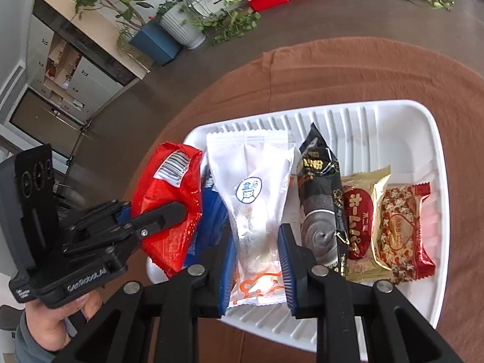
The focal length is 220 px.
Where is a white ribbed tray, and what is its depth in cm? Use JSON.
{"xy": [429, 142], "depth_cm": 12.3}
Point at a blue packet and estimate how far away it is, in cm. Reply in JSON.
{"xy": [210, 227], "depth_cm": 18.7}
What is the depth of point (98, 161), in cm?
223.6
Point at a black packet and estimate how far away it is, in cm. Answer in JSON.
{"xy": [321, 198], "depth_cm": 14.2}
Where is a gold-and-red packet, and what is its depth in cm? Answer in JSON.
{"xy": [362, 223], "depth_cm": 12.9}
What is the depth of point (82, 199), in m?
2.17
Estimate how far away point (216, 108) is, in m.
0.31
